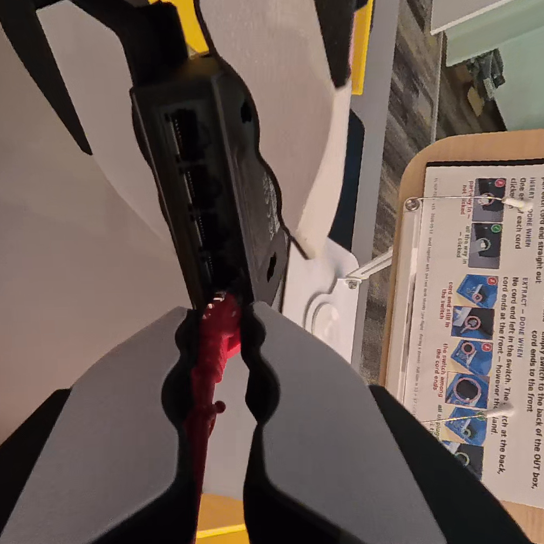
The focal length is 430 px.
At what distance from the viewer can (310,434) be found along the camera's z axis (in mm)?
81

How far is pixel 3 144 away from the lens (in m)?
0.270

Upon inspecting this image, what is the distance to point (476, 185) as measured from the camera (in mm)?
424

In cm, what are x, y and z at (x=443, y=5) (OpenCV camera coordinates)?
(106.6, -166.3, 327.1)

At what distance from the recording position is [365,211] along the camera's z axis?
666mm

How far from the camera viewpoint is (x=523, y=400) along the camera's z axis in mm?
361

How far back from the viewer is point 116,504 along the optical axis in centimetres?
6.2

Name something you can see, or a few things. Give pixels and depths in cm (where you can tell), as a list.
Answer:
- red ethernet cord (210, 357)
- switch (212, 178): 12.9 cm

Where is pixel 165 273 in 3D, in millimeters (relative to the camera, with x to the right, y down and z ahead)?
(-93, 5, 363)

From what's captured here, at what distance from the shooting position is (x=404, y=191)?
1.453 ft

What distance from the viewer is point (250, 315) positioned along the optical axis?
4.73 inches
